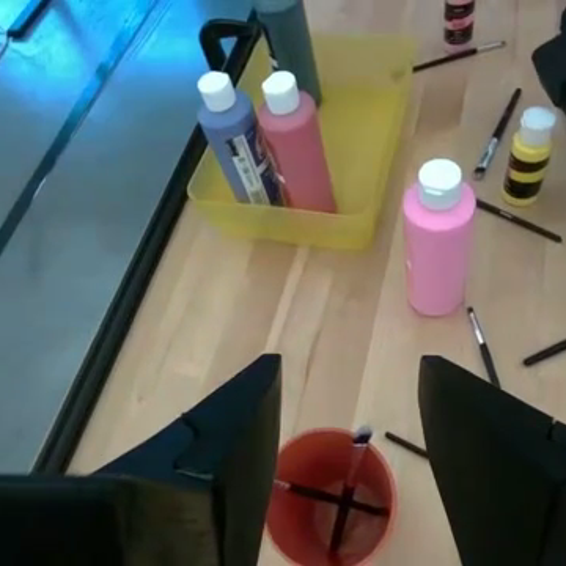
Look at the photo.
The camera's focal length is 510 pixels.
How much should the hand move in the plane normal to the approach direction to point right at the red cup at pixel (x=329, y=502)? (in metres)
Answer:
Right: 0.008 metres, then down: 0.198 metres.
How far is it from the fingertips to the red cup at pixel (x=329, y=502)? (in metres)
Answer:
Approximately 0.266 metres.
